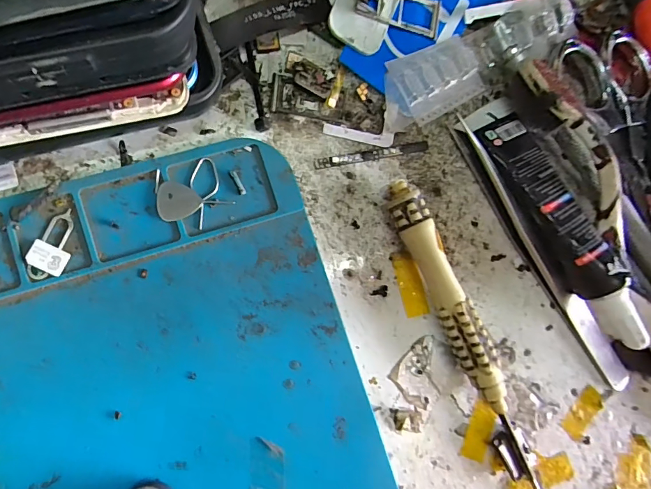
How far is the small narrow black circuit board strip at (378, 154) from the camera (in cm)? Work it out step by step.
Edges: (313, 164), (428, 145)
Real size ≈ 4.6 cm
Apparent size = √((428 - 313)² + (164 - 145)²) = 117 px
Focal length ≈ 410 px
Distance = focal length × real size / apparent size = 410 × 4.6 / 117 = 16.1 cm
